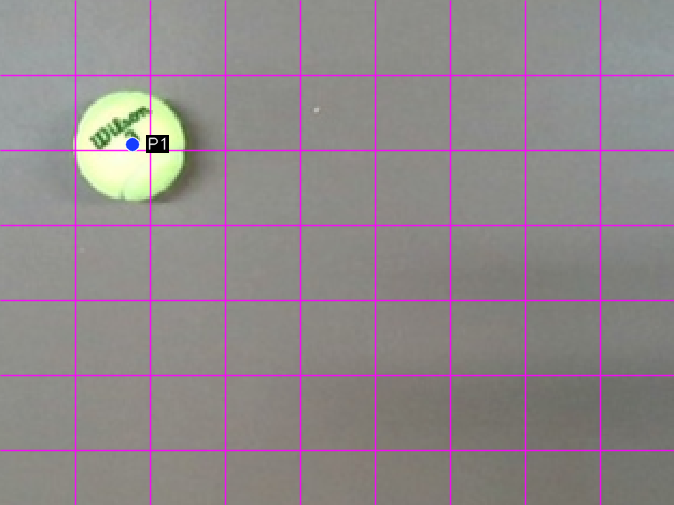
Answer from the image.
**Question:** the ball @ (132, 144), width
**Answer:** 71 mm

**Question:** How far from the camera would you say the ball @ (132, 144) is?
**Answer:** 538 mm

